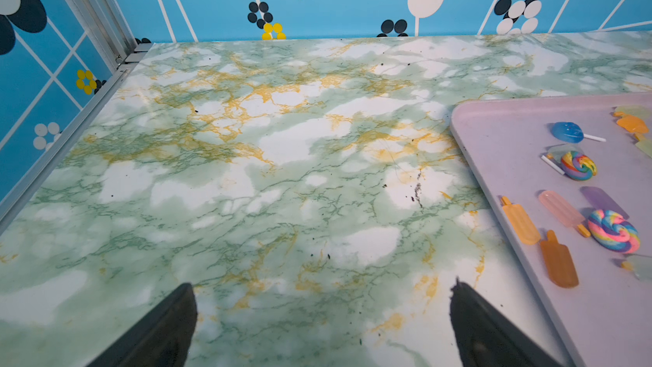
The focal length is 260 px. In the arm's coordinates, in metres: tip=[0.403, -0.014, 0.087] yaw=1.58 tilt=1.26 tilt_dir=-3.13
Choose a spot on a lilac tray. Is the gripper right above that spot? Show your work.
Lilac tray: at (614, 317)
Where the gripper would land: (318, 348)
Error right in the picture ≈ 0.175 m
Error up in the picture ≈ 0.010 m
Picture right, in the arm's axes = (cos(yaw), sin(yaw)) = (cos(1.58), sin(1.58)) = (-0.009, 1.000)
Picture up, in the arm's axes = (-sin(yaw), cos(yaw)) = (-1.000, -0.009)
Move = error right × picture right + error up × picture up = 0.175 × (-0.009, 1.000) + 0.010 × (-1.000, -0.009) = (-0.012, 0.175) m
New position = tip + move = (0.403, -0.014) + (-0.012, 0.175) = (0.391, 0.161) m
Distance to move = √((-0.012)² + 0.175²) = 0.175 m
Lined up (within 0.02 m)? 0.175 ≥ 0.02, so no
